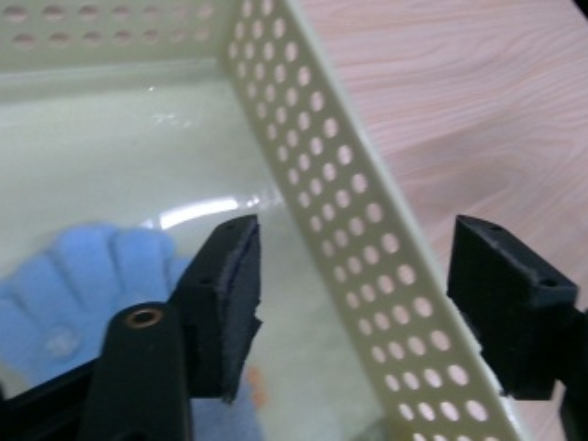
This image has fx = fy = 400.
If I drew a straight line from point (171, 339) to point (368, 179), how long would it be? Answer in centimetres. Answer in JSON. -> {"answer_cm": 13}
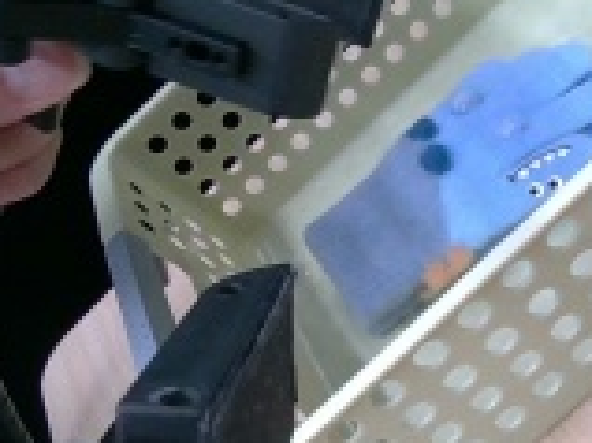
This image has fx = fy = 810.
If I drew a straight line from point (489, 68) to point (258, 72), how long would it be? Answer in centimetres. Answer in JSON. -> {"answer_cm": 18}
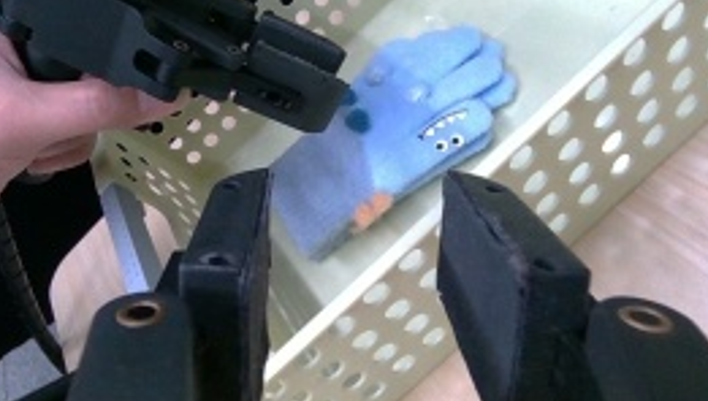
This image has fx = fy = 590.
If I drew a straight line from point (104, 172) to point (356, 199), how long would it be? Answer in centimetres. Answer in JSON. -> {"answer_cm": 12}
